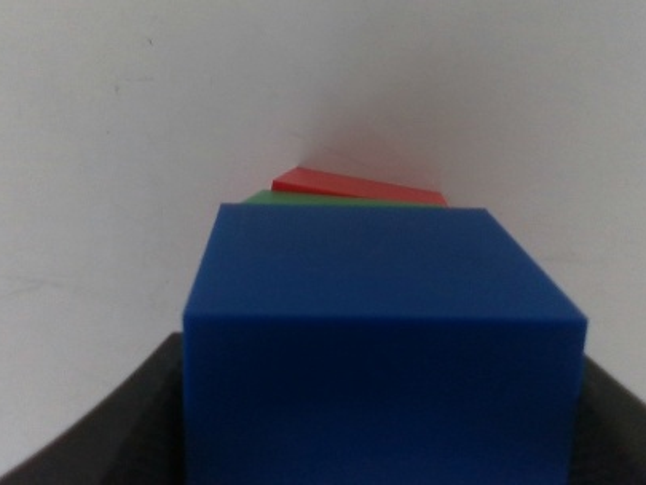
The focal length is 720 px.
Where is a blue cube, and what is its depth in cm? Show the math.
Pixel: (385, 335)
Edges: (184, 344), (582, 344)
Apparent size = 582 − 184 = 398 px
Real size ≈ 5.3 cm
Distance from the camera = focal length × real size ÷ apparent size = 720 × 5.3 ÷ 398 = 9.6 cm
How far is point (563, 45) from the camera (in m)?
0.235
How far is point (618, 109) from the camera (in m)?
0.236
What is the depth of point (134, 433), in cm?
8.5
